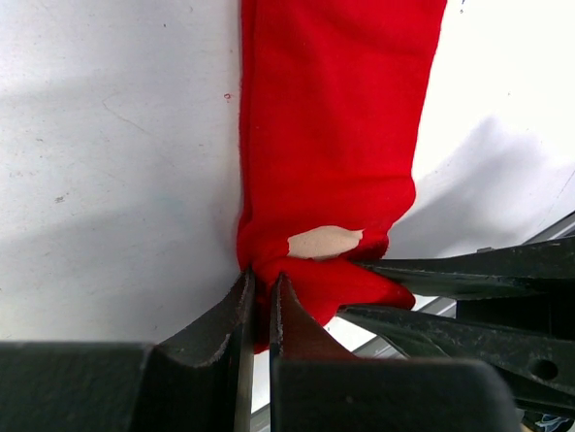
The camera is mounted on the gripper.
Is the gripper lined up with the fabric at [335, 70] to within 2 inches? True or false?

False

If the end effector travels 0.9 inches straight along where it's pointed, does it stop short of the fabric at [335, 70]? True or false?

True

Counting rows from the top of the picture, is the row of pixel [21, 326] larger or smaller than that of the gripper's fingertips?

Larger

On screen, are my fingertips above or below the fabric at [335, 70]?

Below

